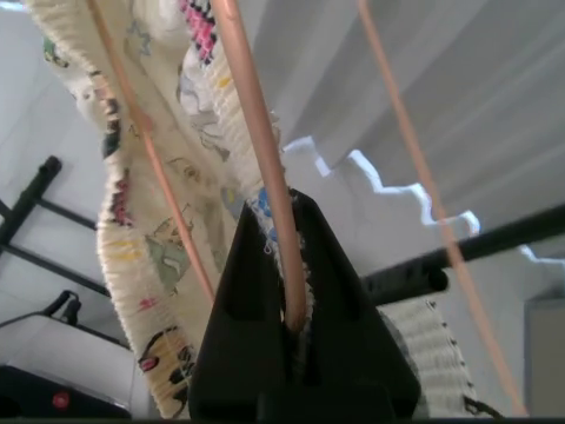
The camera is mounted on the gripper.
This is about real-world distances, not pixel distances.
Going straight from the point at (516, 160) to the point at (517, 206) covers 22 centimetres.
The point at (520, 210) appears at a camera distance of 121 centimetres.
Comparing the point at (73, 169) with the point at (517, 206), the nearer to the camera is the point at (73, 169).
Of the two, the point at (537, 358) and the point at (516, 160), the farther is the point at (537, 358).
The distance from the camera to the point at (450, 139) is 107 centimetres.
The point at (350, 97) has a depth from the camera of 104 centimetres.
